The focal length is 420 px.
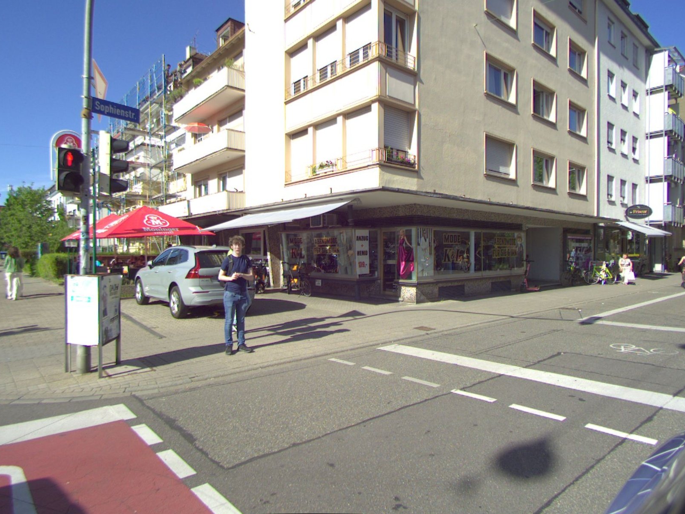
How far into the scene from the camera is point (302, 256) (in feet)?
54.6

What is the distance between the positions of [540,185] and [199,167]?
56.0 ft

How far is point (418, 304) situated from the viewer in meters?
12.3

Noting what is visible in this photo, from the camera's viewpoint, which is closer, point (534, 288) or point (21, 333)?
point (21, 333)

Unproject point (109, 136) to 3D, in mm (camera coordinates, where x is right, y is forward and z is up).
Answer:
(-3127, 5487, 1553)

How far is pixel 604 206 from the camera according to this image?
23136 millimetres

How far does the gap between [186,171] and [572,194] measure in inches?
794

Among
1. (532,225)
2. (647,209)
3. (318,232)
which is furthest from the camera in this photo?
(647,209)

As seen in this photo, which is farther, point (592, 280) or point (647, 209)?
point (647, 209)

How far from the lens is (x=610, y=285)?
64.3 feet

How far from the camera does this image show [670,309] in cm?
1178

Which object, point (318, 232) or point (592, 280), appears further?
point (592, 280)

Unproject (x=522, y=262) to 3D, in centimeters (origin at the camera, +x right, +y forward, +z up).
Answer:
(681, 1669, -19)

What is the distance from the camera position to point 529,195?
17375mm

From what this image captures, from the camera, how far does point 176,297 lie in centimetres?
967

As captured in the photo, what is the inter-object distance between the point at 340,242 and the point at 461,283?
13.8 feet

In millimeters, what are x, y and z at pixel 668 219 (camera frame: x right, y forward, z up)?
(20399, 28133, 2261)

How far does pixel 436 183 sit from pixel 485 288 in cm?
425

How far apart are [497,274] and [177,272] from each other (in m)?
10.9

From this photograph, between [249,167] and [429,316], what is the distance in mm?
9808

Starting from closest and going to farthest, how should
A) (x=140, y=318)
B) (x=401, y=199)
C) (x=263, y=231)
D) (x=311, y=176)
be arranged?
(x=140, y=318) < (x=401, y=199) < (x=311, y=176) < (x=263, y=231)

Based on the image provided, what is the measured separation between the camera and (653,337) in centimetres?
780

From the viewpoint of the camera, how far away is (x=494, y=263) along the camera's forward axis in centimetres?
1804
